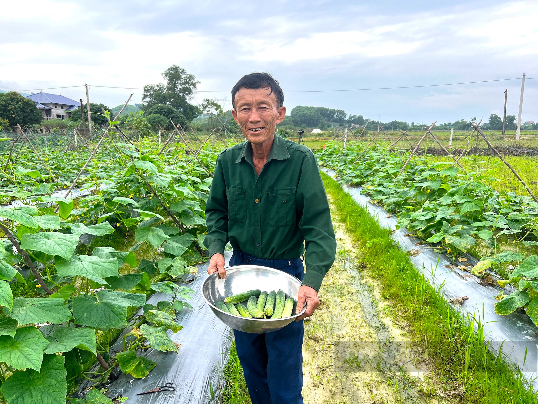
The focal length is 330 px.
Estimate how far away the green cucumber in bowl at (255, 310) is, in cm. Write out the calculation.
Edge pixels: (251, 296), (261, 318)
Actual size ≈ 13.1 cm
Size in the image = sqrt((261 - 251)^2 + (318 - 296)^2) = 24 px
Depth = focal length * actual size / size in the image = 330 * 13.1 / 24 = 180.1 cm
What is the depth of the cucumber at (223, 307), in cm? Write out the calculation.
Edge pixels: (216, 301), (230, 313)
Actual size ≈ 9.8 cm
Size in the image = sqrt((230 - 216)^2 + (313 - 301)^2) = 18 px
Depth = focal length * actual size / size in the image = 330 * 9.8 / 18 = 179.7 cm
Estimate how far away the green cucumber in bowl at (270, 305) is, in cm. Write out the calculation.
Edge pixels: (272, 290), (267, 316)
Actual size ≈ 13.8 cm
Size in the image = sqrt((272 - 267)^2 + (316 - 290)^2) = 26 px
Depth = focal length * actual size / size in the image = 330 * 13.8 / 26 = 175.2 cm
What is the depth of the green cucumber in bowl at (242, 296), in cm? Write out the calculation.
Edge pixels: (224, 302), (260, 292)
Actual size ≈ 21.6 cm
Size in the image = sqrt((260 - 224)^2 + (302 - 292)^2) = 37 px
Depth = focal length * actual size / size in the image = 330 * 21.6 / 37 = 192.6 cm
